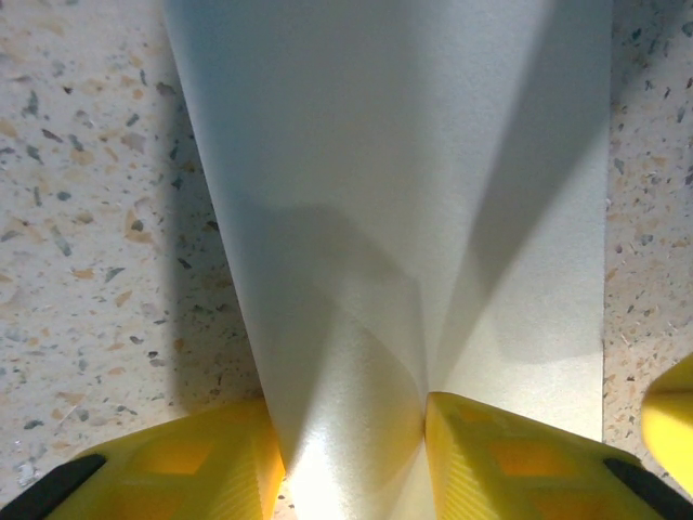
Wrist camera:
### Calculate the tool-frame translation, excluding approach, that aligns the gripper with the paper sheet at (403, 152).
Right: 10 mm and up: 54 mm.

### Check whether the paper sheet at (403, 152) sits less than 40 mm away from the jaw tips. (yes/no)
No.

